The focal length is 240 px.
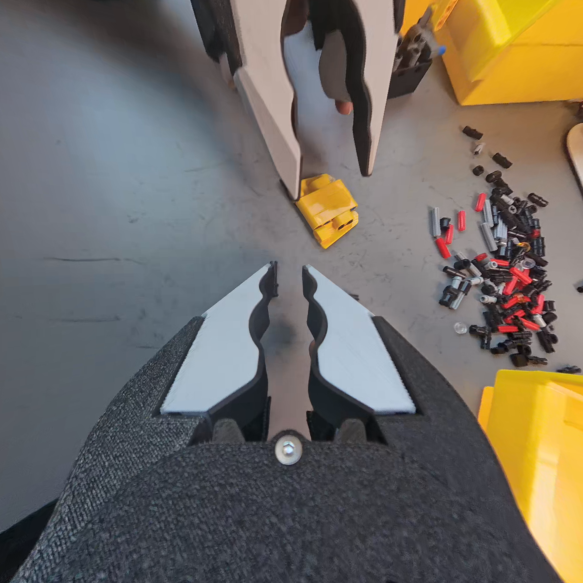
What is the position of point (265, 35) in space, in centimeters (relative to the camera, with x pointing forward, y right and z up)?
(10.5, -1.1, 11.0)

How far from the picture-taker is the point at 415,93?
0.215m

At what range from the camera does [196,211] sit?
6.55 inches

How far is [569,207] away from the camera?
21.5 cm

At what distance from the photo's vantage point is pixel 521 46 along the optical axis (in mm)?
167

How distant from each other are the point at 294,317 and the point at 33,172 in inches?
7.47

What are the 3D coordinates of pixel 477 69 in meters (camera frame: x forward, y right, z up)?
(0.182, 0.138, 0.165)

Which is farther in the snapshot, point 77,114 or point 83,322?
point 77,114

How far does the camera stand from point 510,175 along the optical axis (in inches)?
8.37

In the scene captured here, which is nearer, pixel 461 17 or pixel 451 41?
pixel 461 17

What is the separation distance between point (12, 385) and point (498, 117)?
410 mm

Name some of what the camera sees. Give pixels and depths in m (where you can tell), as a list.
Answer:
- thin black pin [275,277]
- yellow assembly [329,208]: 0.172 m

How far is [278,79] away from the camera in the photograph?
4.46 inches

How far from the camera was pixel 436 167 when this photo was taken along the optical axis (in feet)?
0.666

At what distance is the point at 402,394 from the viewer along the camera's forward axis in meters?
0.067

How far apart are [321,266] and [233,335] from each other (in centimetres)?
10.1

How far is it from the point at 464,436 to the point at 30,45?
0.323 meters

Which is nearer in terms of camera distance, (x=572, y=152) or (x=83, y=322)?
(x=83, y=322)
